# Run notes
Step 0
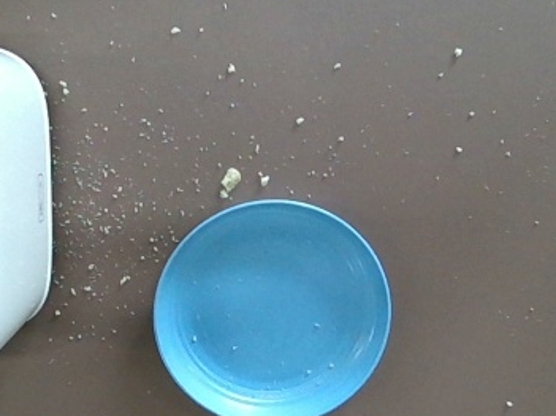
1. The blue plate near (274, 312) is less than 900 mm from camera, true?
Yes
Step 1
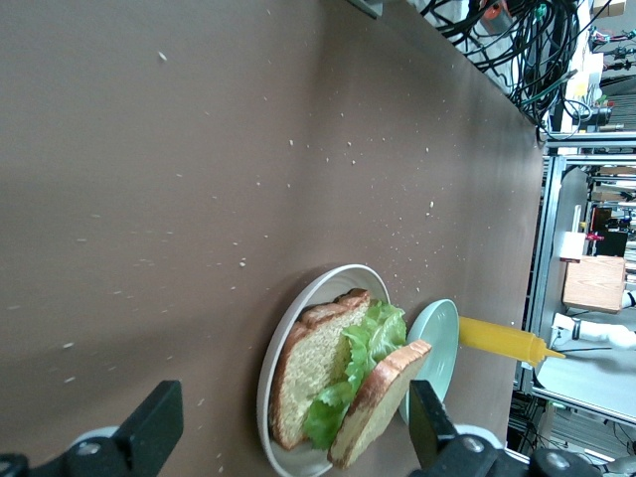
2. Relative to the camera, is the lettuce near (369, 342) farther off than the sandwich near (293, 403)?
Yes
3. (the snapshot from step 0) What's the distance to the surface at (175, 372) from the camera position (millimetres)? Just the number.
508
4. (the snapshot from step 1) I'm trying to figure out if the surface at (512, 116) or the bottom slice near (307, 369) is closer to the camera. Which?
bottom slice near (307, 369)
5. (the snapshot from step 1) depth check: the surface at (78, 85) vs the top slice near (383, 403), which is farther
top slice near (383, 403)
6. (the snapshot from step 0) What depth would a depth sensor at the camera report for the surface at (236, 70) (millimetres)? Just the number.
502
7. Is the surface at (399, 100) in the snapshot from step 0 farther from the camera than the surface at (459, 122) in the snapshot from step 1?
No
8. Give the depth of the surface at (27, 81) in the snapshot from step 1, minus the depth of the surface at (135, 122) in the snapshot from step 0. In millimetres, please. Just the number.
-328
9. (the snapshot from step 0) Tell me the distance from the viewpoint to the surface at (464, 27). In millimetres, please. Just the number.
518
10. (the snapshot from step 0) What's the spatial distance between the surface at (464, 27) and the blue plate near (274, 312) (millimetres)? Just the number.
284
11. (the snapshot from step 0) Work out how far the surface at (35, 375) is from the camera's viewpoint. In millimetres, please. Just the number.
523
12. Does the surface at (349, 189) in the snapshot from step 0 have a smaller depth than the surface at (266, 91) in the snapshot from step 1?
No
